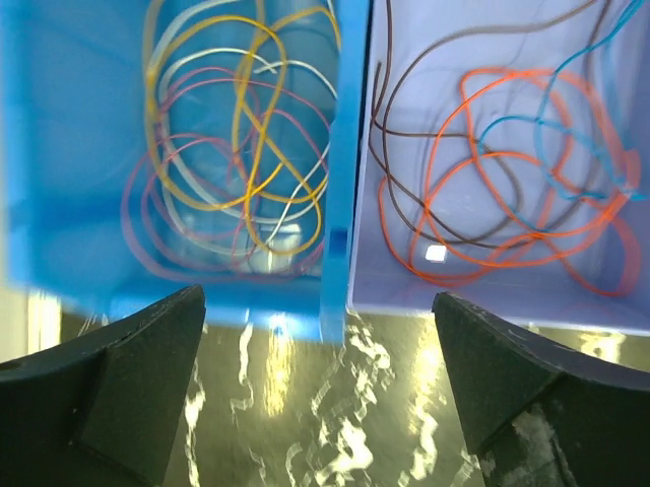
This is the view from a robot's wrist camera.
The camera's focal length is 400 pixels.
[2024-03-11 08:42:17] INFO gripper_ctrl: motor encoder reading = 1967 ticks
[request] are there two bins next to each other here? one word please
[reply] yes
[request] How far into the scene is the spot at 290,105, counting from the camera? No need to be exact.
[reply] Approximately 10 inches.
[request] Tell me how much more distant the spot at 389,37 is than the spot at 8,369. No need to be exact.
[reply] The spot at 389,37 is farther by 7 inches.
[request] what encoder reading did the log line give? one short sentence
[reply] the motor encoder reading was 1967 ticks.
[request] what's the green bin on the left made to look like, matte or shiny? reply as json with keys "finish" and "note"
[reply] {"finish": "shiny", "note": "the bin on the left is blue, not green"}
[request] How far does the camera sit from the spot at 13,317? No need to be exact.
[reply] Maybe 12 inches.
[request] Can you tell how far the pale lilac bin at 406,42 is from the camera? No need to be exact.
[reply] About 9 inches from the camera.
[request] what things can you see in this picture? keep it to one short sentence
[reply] two plastic bins with colourful cords in them, a dark marbled surface and two dark gripper fingers.
